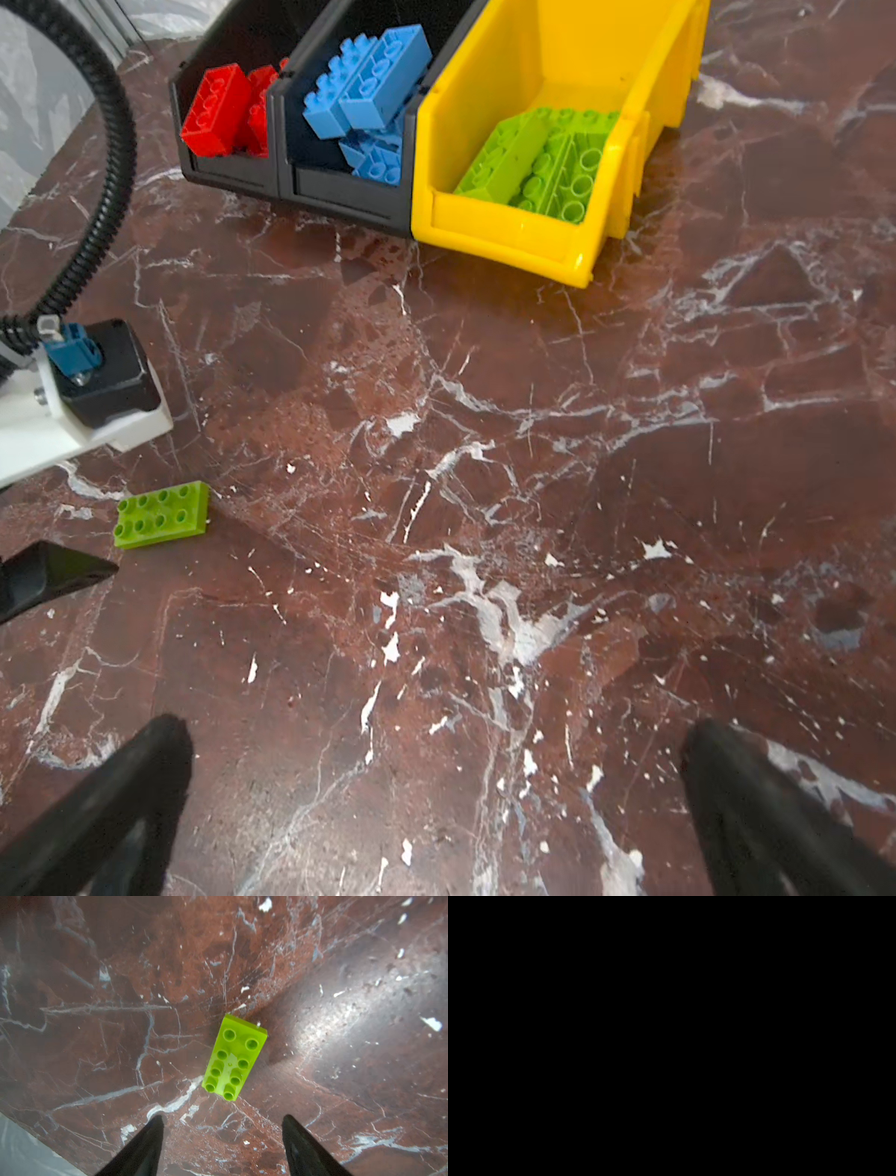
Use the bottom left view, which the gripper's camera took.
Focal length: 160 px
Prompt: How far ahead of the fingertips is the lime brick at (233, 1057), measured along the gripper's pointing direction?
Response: 3.4 centimetres

